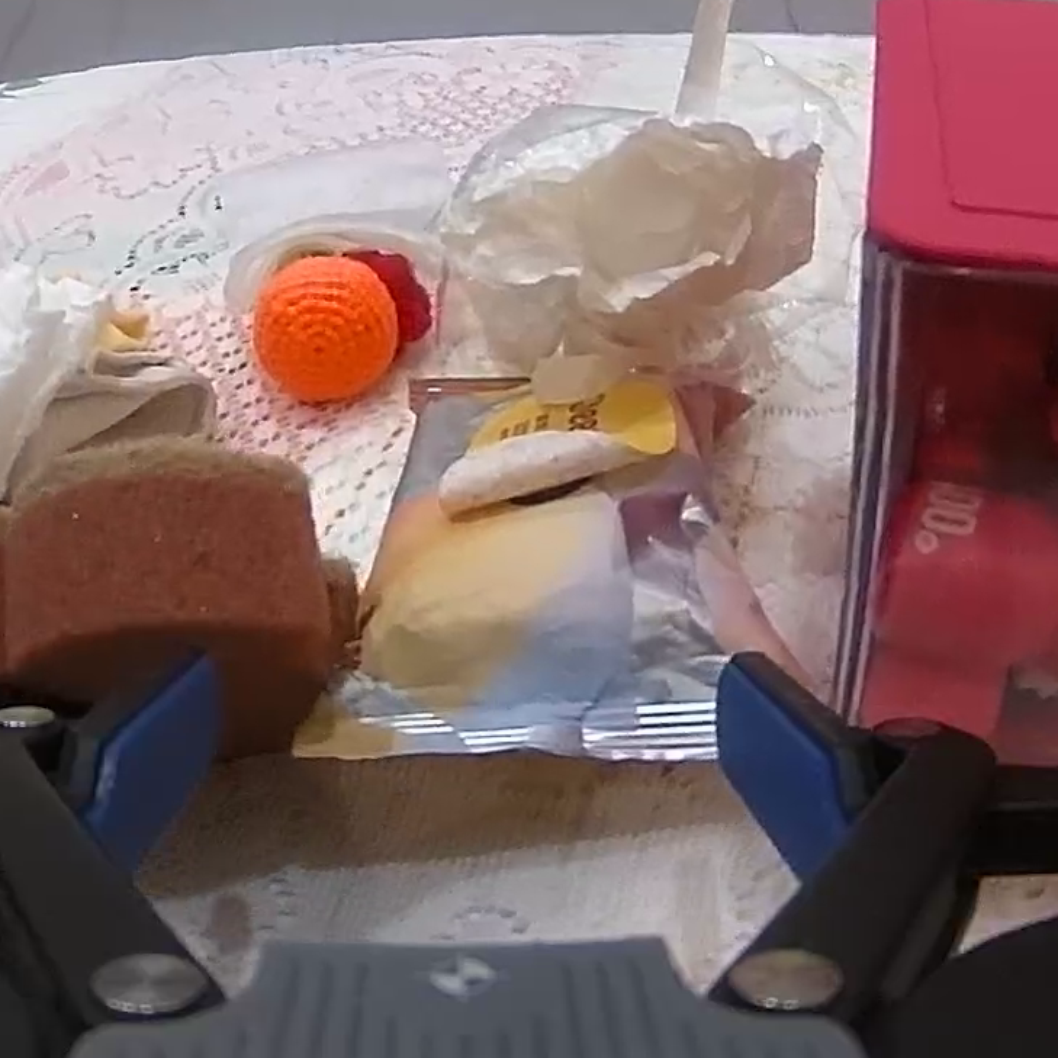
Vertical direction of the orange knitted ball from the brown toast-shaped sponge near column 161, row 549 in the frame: up
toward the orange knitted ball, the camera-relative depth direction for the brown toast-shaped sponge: farther
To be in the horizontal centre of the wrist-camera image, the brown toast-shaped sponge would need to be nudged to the right.
